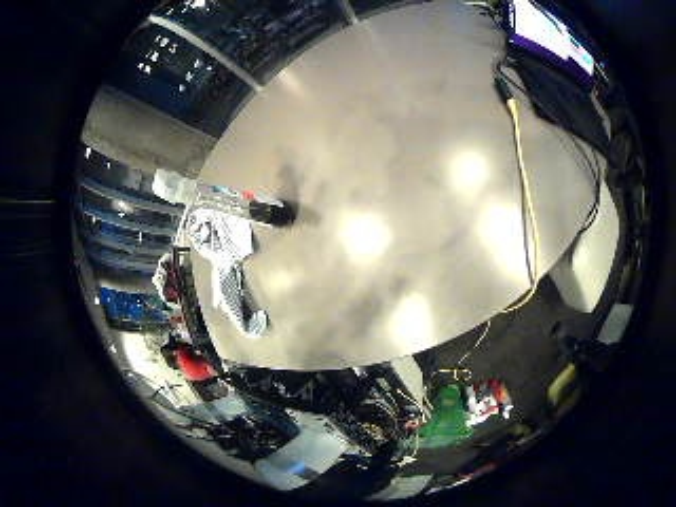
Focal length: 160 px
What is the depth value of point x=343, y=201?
26 centimetres
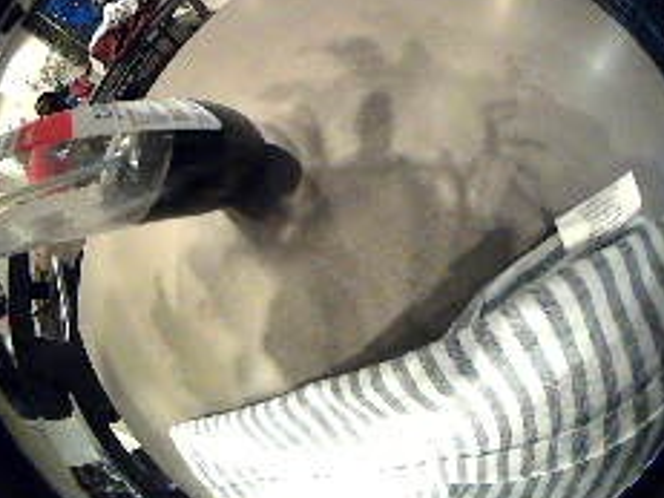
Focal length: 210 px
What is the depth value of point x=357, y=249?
10 centimetres
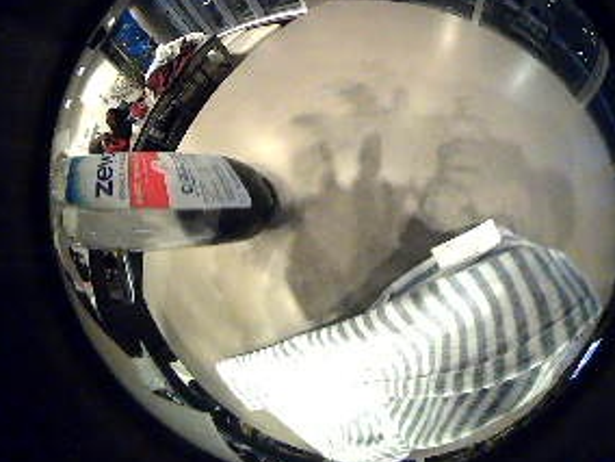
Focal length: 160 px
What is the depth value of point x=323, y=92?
14 centimetres
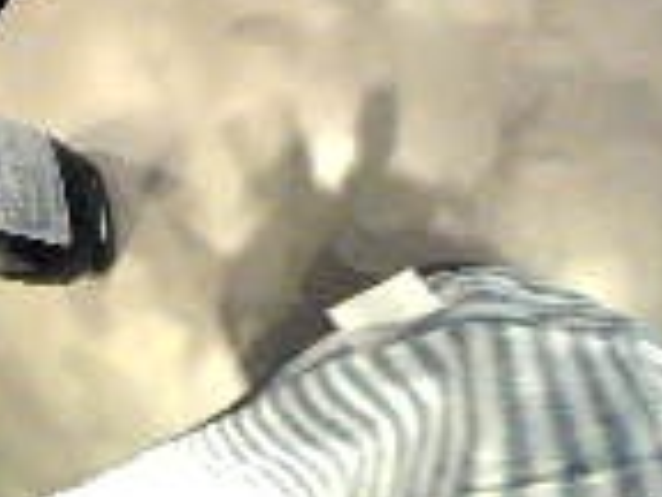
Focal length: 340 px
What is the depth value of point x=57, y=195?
13 centimetres
